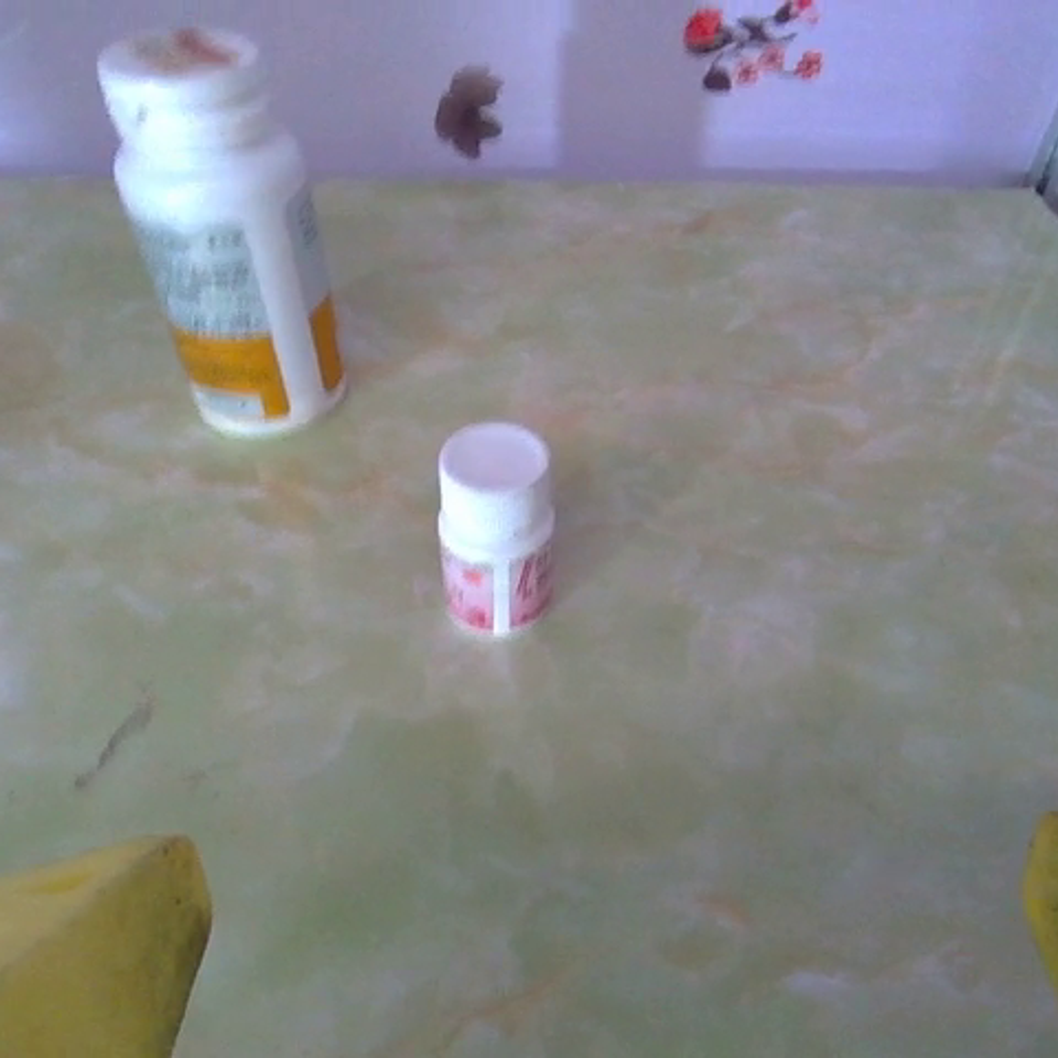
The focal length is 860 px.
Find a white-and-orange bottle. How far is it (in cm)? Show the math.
Position in the image: (228, 232)
Endpoints: (143, 256), (310, 200)
Size in pixels = √((310 - 143)² + (256 - 200)²) = 176 px
Actual size ≈ 4.8 cm
Depth = focal length · actual size / size in pixels = 860 · 4.8 / 176 = 23.5 cm
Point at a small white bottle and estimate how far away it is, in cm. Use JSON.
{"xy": [492, 530], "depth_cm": 20.3}
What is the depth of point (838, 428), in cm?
29.6
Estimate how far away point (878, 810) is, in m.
0.199
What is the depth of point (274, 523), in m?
0.252
